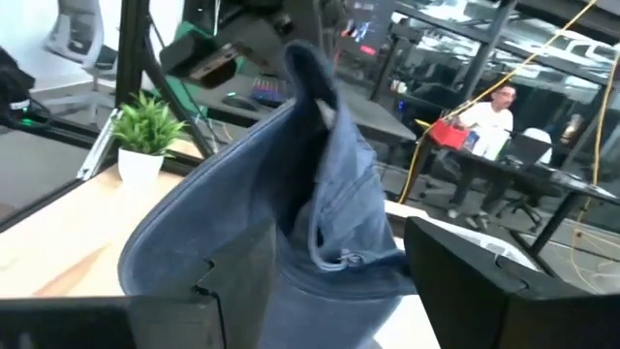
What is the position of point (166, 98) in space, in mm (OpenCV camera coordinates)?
(-302, -154, 626)

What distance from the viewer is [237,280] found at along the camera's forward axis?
0.221 ft

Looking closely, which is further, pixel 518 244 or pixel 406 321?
pixel 518 244

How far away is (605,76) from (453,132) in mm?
2449

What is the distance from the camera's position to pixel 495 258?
7.3 centimetres

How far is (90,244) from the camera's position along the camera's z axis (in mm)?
448

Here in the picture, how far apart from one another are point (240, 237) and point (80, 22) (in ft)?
11.23

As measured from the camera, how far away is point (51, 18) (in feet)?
8.06

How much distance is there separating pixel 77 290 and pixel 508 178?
3.39 metres

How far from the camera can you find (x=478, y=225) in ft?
9.97

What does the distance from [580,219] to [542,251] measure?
167.5cm

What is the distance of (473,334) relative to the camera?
0.227ft

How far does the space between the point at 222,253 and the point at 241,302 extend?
13 mm

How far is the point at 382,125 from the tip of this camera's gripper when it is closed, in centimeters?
111.9

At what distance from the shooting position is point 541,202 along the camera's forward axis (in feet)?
11.73

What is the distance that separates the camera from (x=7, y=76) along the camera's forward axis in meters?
0.63

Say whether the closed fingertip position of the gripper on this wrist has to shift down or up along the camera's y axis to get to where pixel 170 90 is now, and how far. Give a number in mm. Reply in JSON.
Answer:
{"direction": "up", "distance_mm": 189}

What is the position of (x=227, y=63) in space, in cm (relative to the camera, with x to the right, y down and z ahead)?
(-6.6, -8.3, 23.2)

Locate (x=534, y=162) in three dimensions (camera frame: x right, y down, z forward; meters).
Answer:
(1.804, -0.104, 2.571)

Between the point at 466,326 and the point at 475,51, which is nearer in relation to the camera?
the point at 466,326

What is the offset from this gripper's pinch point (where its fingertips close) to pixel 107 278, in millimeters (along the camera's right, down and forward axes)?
(-286, 118, 298)

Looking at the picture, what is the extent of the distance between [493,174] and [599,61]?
5.922ft

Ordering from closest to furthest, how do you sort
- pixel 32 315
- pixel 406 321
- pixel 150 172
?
1. pixel 32 315
2. pixel 406 321
3. pixel 150 172

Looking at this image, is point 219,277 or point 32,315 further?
point 219,277

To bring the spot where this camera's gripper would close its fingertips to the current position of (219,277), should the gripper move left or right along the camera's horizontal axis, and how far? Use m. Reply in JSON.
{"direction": "left", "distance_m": 0.030}

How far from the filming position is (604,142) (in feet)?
11.82

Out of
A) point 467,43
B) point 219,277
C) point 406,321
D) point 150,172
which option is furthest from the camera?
point 467,43
